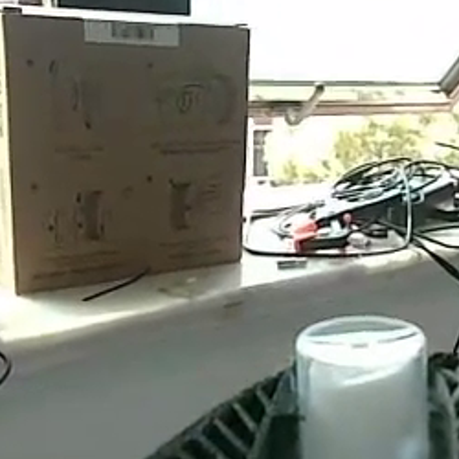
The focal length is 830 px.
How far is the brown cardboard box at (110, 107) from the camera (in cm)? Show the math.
True size: about 18.0 cm
Endpoints: (110, 15), (110, 279)
Apparent size = 279 - 15 = 264 px
Depth = focal length * true size / apparent size = 830 * 18.0 / 264 = 56.6 cm
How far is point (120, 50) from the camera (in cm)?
55.6
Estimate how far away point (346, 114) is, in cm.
134.8
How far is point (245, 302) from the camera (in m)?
0.60
